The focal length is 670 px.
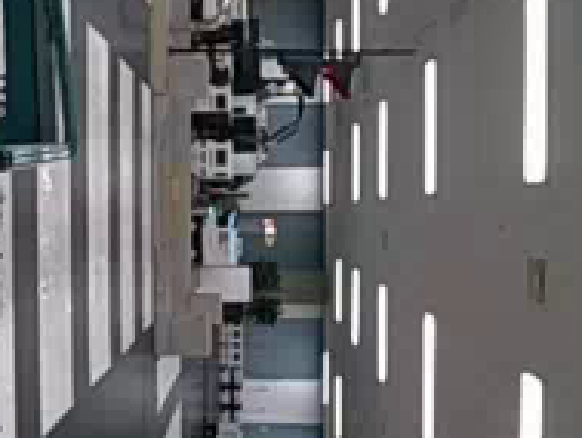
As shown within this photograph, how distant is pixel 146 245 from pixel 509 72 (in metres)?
3.260

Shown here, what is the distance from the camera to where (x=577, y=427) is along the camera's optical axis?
3701mm

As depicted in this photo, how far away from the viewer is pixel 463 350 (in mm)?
5586

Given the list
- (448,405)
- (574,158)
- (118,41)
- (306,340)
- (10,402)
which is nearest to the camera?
(10,402)

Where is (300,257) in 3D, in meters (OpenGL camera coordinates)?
(0.116, -0.703, -12.345)

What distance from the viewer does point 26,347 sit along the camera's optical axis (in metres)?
2.830

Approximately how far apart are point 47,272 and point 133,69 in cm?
276.5

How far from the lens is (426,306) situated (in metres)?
6.746

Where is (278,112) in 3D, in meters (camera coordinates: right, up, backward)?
(-0.280, 1.973, -12.552)

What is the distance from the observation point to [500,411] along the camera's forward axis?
187.61 inches

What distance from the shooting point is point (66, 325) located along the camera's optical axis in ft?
11.312

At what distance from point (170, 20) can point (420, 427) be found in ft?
16.002

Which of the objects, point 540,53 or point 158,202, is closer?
point 540,53

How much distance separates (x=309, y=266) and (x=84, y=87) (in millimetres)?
8749

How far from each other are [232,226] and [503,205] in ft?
17.511

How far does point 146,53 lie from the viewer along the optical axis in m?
6.031

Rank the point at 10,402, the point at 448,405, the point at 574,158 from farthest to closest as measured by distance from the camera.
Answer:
the point at 448,405 > the point at 574,158 > the point at 10,402

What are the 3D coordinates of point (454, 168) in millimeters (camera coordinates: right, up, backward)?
(1335, 426, -5883)

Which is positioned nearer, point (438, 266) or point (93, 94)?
point (93, 94)

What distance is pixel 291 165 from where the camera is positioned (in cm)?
1235.5

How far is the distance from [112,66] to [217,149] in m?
4.628

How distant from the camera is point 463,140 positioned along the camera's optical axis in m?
5.645
